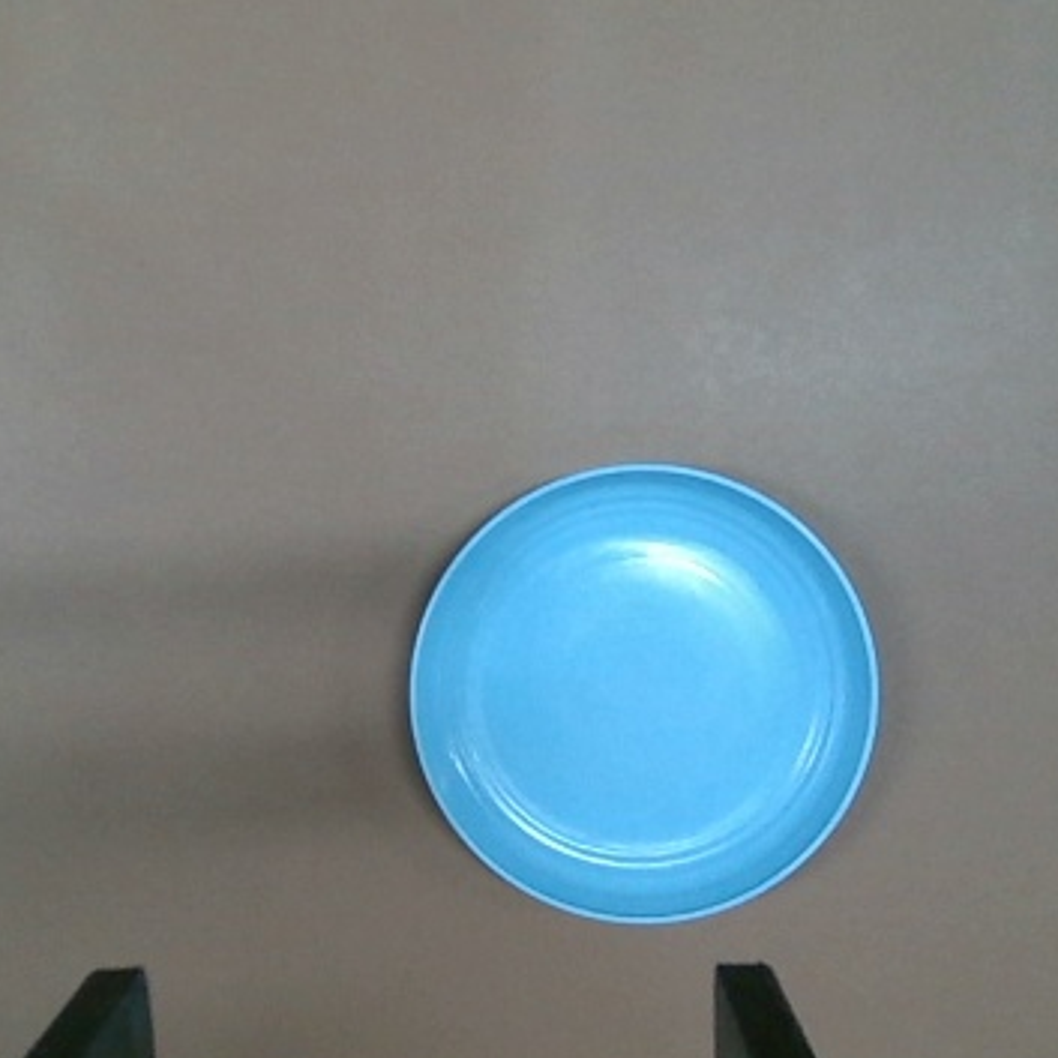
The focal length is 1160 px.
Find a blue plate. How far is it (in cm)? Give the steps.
Pixel: (645, 660)
Edge pixels: (412, 693), (876, 693)
Apparent span = 876 − 412 = 464 px
Physical span ≈ 19.7 cm
Depth = focal length × physical span / apparent span = 1160 × 19.7 / 464 = 49.2 cm
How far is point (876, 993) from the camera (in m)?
0.521
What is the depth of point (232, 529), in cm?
52.0
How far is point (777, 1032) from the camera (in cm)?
13.1
